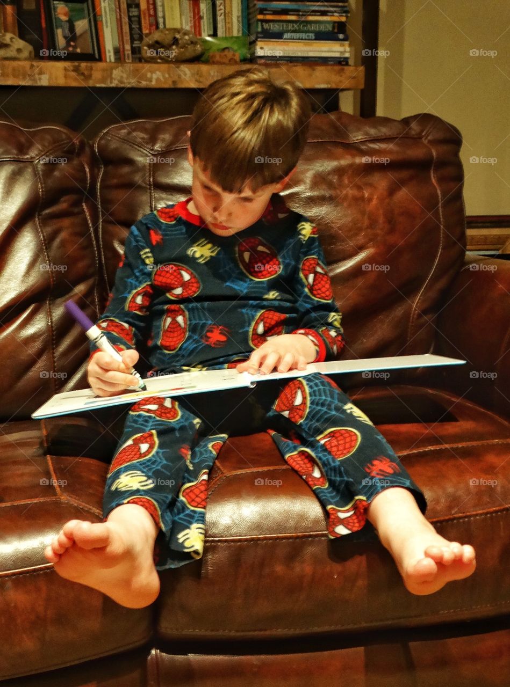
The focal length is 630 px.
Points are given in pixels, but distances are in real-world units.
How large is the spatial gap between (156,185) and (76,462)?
68cm

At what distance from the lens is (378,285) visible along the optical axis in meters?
1.47

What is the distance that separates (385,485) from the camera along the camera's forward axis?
915 mm

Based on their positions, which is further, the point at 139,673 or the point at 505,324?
the point at 505,324

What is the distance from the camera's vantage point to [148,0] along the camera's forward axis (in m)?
1.87

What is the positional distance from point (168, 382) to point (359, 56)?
164 cm

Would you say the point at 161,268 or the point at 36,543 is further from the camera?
the point at 161,268

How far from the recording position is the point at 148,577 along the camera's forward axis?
84cm

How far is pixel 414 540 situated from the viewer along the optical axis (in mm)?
820

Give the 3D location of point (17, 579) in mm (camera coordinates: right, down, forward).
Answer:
(-320, 318, 849)

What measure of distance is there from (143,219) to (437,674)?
996 millimetres

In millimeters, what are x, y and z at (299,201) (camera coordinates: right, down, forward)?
(102, -327, 1448)

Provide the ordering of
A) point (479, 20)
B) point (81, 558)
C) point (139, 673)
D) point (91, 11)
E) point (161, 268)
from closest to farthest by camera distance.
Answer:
point (81, 558)
point (139, 673)
point (161, 268)
point (91, 11)
point (479, 20)

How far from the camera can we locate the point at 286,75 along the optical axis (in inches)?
72.8

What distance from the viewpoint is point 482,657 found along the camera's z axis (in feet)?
3.42

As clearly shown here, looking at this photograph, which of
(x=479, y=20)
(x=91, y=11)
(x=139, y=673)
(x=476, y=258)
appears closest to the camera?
(x=139, y=673)

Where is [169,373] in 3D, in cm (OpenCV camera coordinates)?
(-17, 6, 123)

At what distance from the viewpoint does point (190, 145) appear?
1.19m

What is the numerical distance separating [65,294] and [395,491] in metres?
0.85

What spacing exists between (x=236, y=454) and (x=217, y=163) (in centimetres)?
51

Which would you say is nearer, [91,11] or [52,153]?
[52,153]

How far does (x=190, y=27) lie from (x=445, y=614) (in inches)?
68.7

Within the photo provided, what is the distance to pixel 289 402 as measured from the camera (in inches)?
44.0
